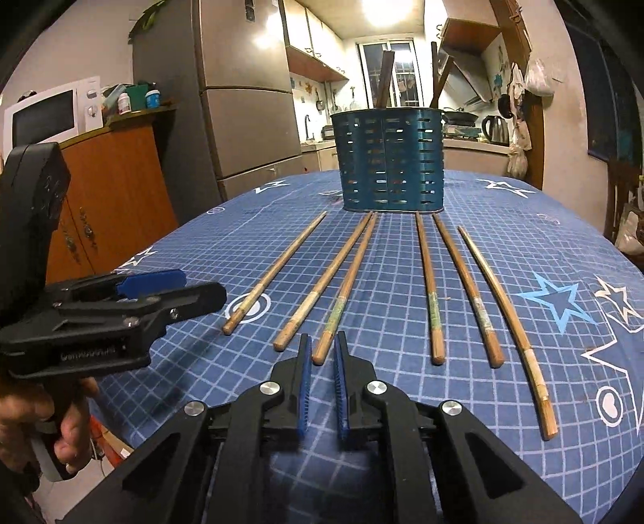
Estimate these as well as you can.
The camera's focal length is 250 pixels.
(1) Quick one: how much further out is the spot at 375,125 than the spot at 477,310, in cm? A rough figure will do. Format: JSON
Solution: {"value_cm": 13}
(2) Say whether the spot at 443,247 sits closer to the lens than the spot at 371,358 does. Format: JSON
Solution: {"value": false}
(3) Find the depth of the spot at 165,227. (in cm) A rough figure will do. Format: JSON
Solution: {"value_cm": 81}
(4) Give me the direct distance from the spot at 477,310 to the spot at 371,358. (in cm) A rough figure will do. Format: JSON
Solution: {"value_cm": 7}
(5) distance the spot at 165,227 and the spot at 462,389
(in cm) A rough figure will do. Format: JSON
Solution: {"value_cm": 101}
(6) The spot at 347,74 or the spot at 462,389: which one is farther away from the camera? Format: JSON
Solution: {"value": "spot at 347,74"}
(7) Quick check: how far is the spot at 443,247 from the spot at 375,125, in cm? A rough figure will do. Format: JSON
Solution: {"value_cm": 17}
